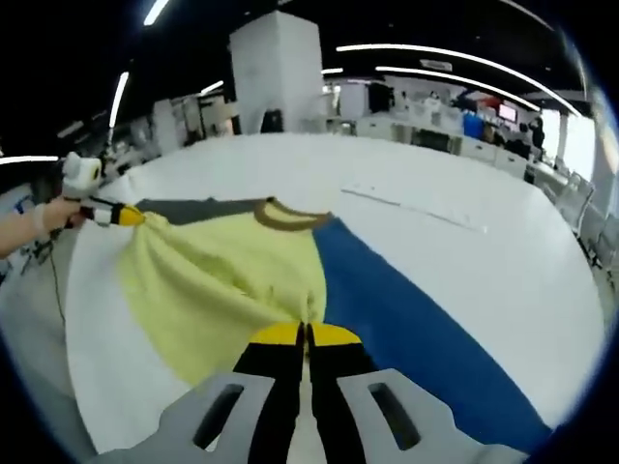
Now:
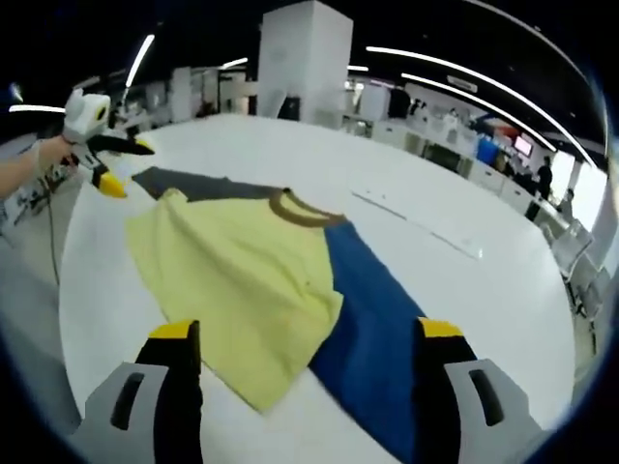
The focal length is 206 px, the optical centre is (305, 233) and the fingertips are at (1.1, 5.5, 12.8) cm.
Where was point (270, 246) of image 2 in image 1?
[256, 257]
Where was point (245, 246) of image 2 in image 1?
[232, 261]
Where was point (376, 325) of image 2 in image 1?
[374, 319]
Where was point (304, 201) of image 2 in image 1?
[288, 207]
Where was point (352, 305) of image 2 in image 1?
[347, 303]
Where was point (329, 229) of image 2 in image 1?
[317, 229]
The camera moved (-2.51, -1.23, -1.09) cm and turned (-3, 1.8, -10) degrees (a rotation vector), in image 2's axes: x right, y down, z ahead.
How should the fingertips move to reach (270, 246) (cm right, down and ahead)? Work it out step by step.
Match in image 1: (256, 257)
Lens distortion: small
With the camera's turn undone = (256, 257) rotated by (3, -1.8, 10) degrees = (247, 237)
Parallax in x = 247 - 270 = -23 px
Pixels from centre = 247 - 305 = -58 px
Depth = (focal length * move right - pixels from centre * move ahead) / parallax = (206 * (-2.51) - (-58) * (-1.09)) / (-23) = (-517.06 - 63.22) / (-23) = -580.28 / (-23) = 25.2 cm
Right of the camera = (x - centre x) * depth / focal length = (270 - 305) * 25.2 / 206 = -4.3 cm
Down from the camera = (y - centre y) * depth / focal length = (246 - 233) * 25.2 / 206 = 1.6 cm
Offset = (right, down, depth) - fingertips = (-4.3, 1.6, 25.2) - (1.1, 5.5, 12.8) = (-5.4, -3.9, 12.4) cm
If I closed now, would that point be between the fingertips? no
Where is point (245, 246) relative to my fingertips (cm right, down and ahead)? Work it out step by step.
Match in image 1: (232, 261)
Lens distortion: too large to triangulate
Depth by eye ≈ 25.4 cm
Right of the camera ≈ -7.7 cm
Down from the camera ≈ 1.8 cm
Offset = (right, down, depth) - fingertips = (-7.7, 1.8, 25.4) - (1.1, 5.5, 12.8) = (-8.8, -3.7, 12.6) cm
If I closed now, would that point be between the fingertips? no
